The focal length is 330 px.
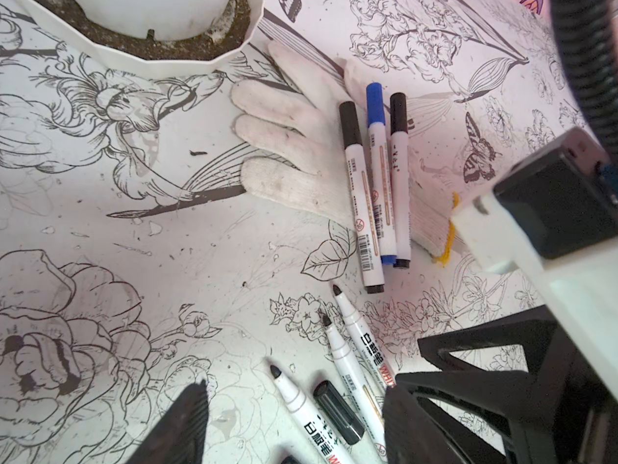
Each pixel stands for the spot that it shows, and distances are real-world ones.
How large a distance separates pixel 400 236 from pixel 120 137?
0.197 m

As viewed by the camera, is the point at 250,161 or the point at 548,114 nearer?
the point at 250,161

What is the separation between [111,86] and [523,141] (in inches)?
18.34

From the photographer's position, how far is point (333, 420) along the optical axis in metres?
0.201

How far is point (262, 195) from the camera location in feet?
0.710

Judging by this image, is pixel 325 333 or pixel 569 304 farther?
pixel 325 333

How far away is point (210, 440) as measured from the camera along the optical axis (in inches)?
6.78

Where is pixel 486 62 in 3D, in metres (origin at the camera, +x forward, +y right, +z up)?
(0.437, 0.234, 0.212)

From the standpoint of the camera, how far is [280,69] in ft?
0.838

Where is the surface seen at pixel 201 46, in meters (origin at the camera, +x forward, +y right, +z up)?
(0.219, -0.075, 0.119)

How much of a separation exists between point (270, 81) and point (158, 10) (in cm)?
8.8

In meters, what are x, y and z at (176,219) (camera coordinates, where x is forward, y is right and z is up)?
(0.189, -0.077, 0.007)

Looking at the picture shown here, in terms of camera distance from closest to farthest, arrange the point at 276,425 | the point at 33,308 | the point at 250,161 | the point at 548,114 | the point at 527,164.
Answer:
the point at 527,164 → the point at 33,308 → the point at 276,425 → the point at 250,161 → the point at 548,114

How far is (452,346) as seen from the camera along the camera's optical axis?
200mm

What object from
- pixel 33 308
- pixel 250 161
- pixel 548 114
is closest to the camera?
pixel 33 308

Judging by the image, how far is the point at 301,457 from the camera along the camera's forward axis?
0.635 feet

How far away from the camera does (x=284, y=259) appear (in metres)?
0.218

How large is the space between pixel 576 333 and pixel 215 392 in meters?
0.161

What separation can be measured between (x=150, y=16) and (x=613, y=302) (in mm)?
246

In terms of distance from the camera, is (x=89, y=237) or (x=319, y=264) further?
(x=319, y=264)

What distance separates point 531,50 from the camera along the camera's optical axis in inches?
20.82

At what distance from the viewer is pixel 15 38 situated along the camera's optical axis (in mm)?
167

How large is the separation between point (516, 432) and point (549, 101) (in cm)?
54.4
